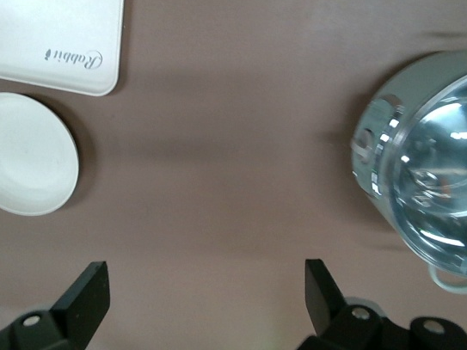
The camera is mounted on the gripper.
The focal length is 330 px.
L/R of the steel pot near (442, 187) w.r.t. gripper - right
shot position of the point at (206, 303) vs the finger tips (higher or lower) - lower
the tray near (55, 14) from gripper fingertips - 17.6 in
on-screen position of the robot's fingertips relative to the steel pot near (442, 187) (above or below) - below
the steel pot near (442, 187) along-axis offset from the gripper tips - 10.0 in
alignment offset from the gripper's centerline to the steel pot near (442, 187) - right: 11.2 in, down: 1.0 in
